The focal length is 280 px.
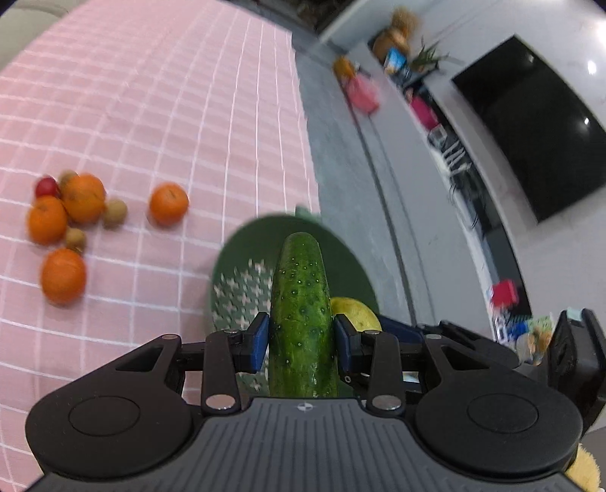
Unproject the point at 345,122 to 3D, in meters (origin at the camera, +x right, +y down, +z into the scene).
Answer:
(0.254, -0.833, 1.658)

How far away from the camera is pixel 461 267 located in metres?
1.296

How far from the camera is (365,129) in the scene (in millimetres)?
1808

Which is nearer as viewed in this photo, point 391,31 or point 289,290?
point 289,290

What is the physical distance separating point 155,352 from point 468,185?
1838 mm

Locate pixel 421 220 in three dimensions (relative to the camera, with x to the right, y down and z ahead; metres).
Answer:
(0.674, -0.189, 1.538)

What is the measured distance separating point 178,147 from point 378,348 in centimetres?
34.8

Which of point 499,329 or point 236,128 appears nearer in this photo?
point 236,128

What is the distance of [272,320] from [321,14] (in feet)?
12.190

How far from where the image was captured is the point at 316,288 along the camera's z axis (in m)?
0.150

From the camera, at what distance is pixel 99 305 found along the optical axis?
20.5 cm

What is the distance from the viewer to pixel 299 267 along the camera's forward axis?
0.162 meters

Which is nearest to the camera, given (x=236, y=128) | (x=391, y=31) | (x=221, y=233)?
(x=221, y=233)

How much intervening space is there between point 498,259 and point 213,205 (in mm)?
1649

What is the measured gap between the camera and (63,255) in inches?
6.59

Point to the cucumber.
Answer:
(302, 314)

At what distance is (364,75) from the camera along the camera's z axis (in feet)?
6.301

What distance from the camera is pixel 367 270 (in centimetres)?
116.1
